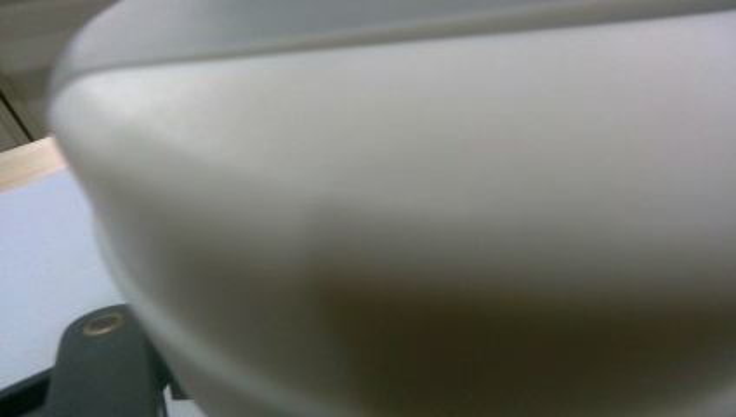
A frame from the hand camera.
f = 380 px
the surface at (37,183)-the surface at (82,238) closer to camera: surface at (82,238)
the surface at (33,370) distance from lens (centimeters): 12.7
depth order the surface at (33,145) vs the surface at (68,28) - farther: surface at (68,28)
